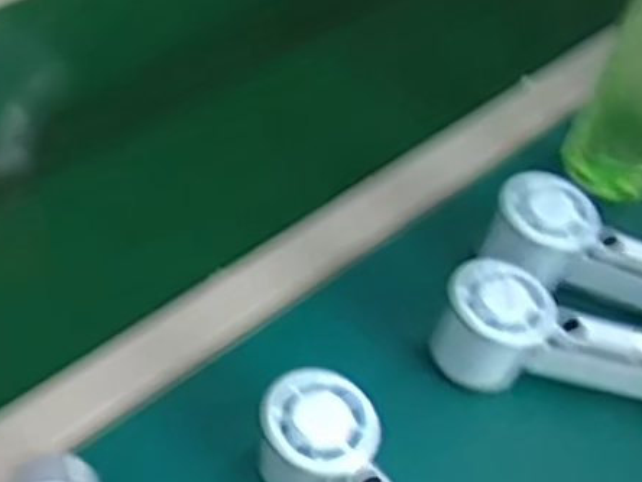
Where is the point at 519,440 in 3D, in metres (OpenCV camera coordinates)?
(0.122, 0.125, 0.555)

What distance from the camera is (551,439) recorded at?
54.7 cm

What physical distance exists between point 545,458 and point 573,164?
0.739 feet

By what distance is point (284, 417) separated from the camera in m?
0.45

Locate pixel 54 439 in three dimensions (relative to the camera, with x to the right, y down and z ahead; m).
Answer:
(-0.151, 0.112, 0.477)

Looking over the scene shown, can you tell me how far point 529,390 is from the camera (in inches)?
21.75

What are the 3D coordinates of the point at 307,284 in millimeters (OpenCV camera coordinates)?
(-10, 29, 576)

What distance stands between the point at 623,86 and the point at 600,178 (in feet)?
0.24

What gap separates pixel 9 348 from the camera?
1.42 metres

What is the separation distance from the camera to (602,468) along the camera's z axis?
1.759 ft

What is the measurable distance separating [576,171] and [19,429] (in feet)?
1.41

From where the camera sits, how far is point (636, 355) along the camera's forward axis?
0.53 meters

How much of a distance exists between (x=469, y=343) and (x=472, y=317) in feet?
0.06

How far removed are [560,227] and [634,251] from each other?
0.05 m

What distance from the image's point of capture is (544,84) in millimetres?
709

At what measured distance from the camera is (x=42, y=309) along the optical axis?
1.40m

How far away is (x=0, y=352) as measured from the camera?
4.675ft
